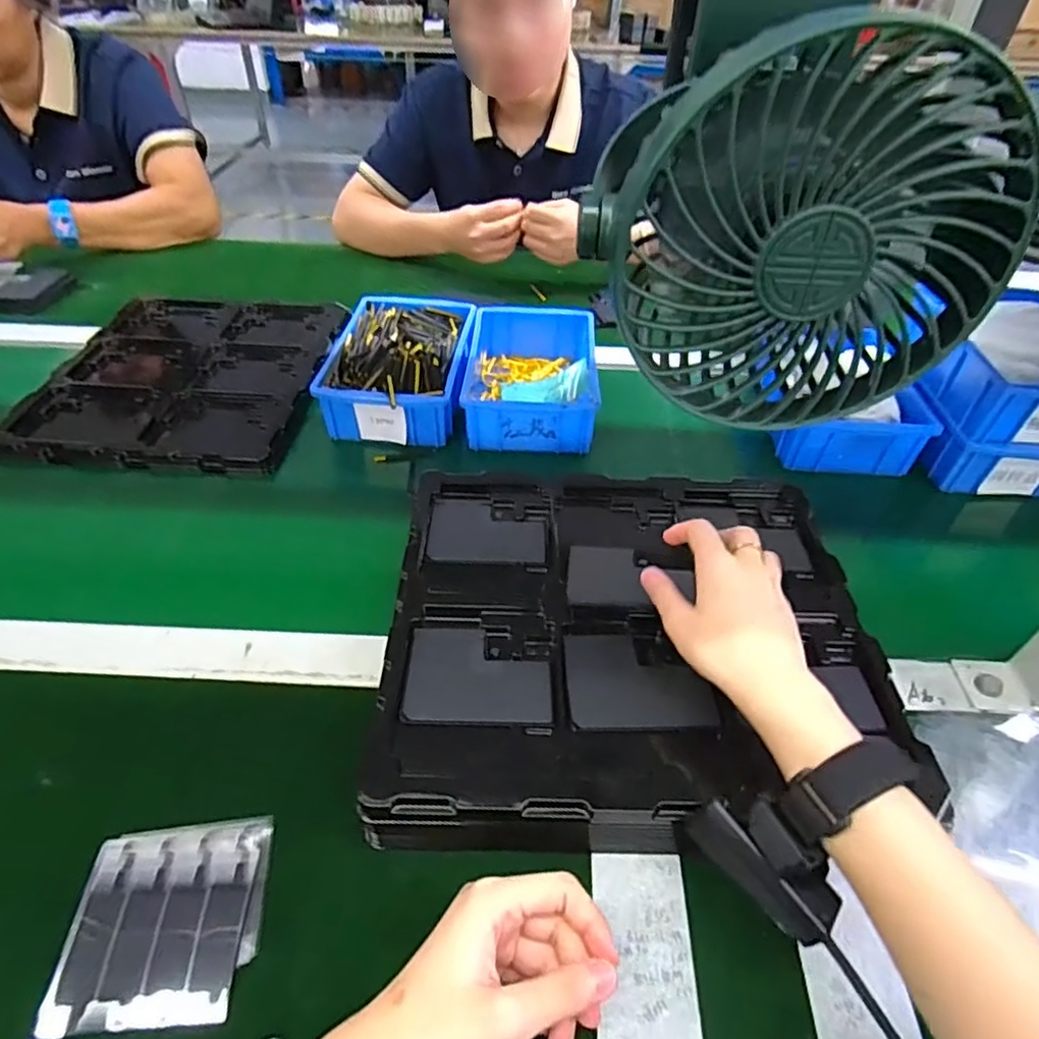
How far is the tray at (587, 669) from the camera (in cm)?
44.9
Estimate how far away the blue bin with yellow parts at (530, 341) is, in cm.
68.5
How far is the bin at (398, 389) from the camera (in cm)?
69.3
